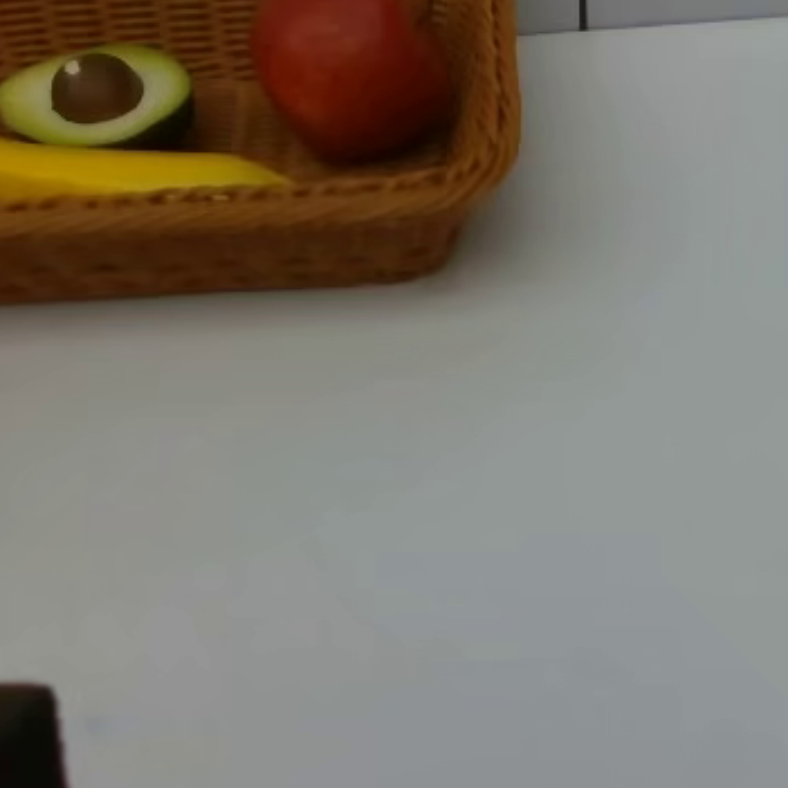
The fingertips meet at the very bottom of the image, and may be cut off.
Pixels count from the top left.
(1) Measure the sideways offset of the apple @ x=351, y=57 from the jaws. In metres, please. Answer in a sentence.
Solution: The lateral shift required before the jaws line up with the apple @ x=351, y=57 is 0.067 m left.
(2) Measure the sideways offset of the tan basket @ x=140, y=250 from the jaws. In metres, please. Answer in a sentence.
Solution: The lateral shift required before the jaws line up with the tan basket @ x=140, y=250 is 0.144 m left.
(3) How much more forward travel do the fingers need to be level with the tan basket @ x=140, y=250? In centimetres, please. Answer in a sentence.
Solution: To be level with the tan basket @ x=140, y=250, the gripper must still advance 39.3 cm.
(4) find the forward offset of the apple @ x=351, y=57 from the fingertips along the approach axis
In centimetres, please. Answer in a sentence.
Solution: The apple @ x=351, y=57 lies ahead of the gripper tips, along the gripper axis, by 44.4 cm.
